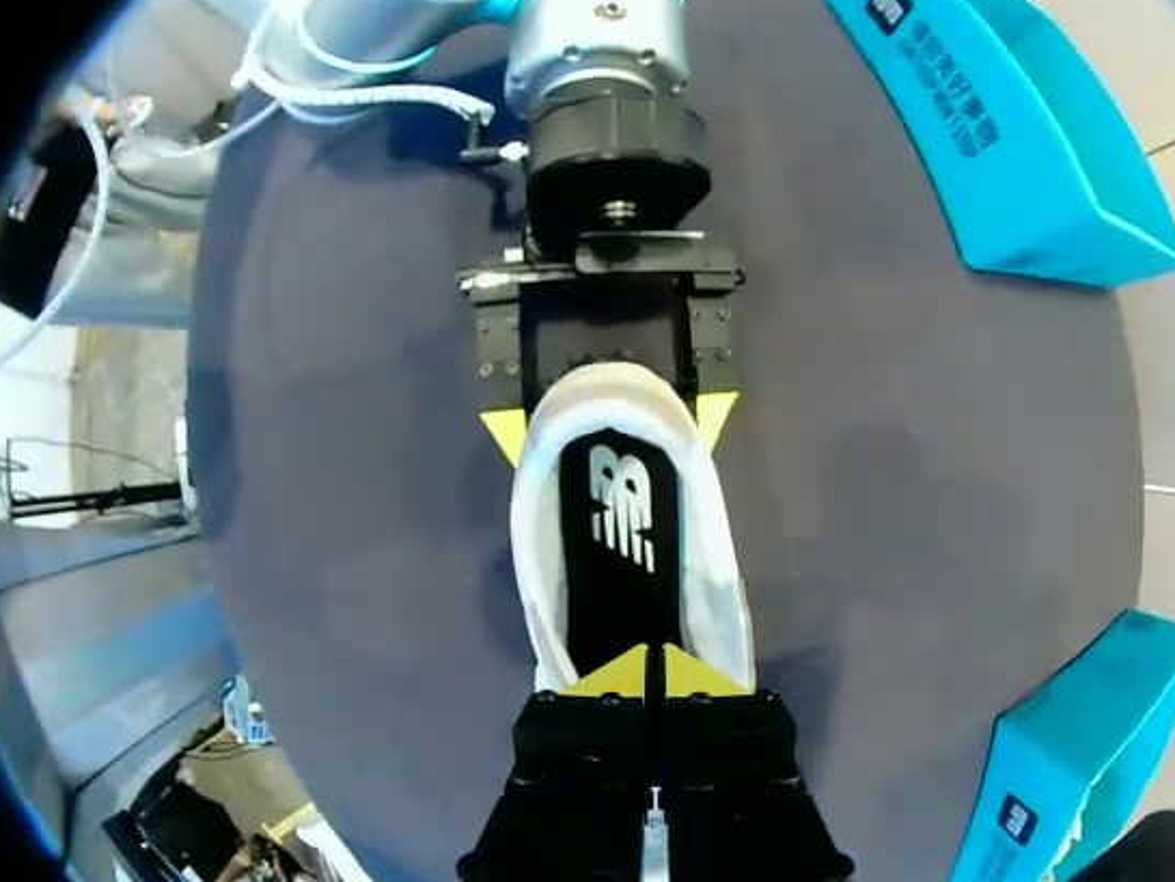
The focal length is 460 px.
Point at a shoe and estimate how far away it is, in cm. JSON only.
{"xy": [624, 559], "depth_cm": 21.5}
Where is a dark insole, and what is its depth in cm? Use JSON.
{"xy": [619, 488], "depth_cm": 21.1}
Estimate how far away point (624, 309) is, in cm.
25.0
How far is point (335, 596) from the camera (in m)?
0.240
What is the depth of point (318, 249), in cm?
22.4
